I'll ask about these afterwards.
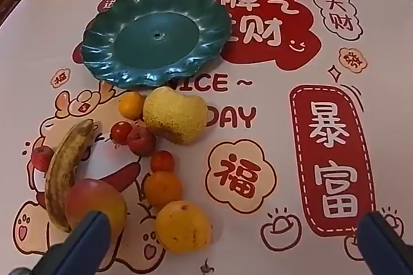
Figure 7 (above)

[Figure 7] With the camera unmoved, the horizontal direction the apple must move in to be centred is right.
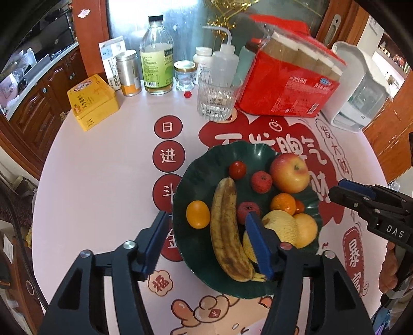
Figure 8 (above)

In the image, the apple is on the right.
